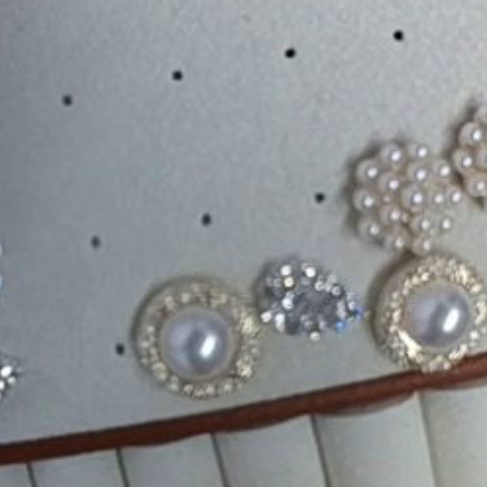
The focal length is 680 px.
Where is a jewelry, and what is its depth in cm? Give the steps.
Pixel: (434, 303)
Endpoints: (387, 356), (473, 270)
Size in pixels = sqrt((473 - 387)^2 + (356 - 270)^2) = 122 px
Physical size: about 1.6 cm
Depth = focal length * physical size / size in pixels = 680 * 1.6 / 122 = 8.9 cm
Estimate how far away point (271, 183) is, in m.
0.084
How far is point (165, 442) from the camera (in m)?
0.087
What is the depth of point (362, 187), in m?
0.083
